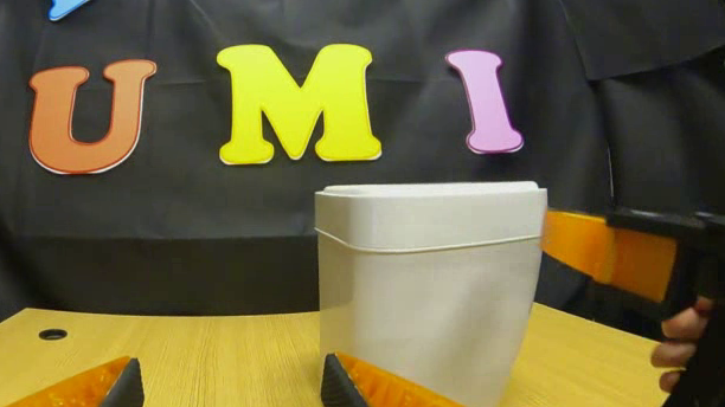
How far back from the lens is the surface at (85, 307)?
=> 59.3 cm.
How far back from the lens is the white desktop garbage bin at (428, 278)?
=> 27.5 cm.
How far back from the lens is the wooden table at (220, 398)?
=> 35.5 cm.
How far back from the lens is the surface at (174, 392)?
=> 34.9 cm.
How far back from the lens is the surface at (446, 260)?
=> 27.7 cm.
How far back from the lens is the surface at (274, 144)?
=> 73.3 cm.
